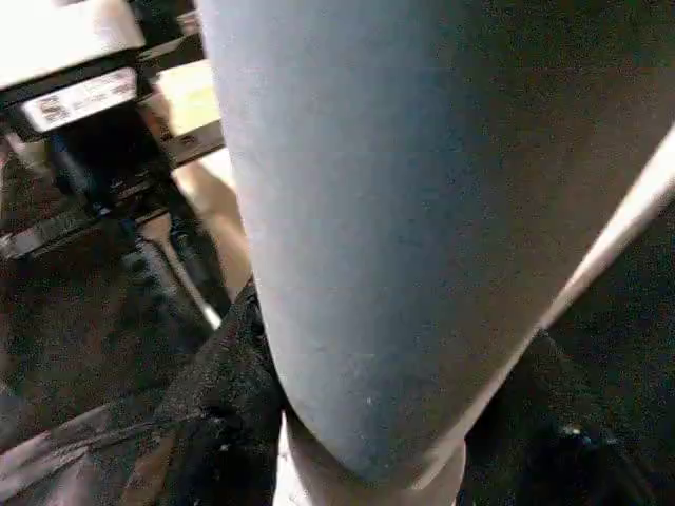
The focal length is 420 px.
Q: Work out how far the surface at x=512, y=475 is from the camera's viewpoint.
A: 7.5 cm
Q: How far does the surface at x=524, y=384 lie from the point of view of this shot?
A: 7.6 cm
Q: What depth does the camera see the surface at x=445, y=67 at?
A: 3.4 cm
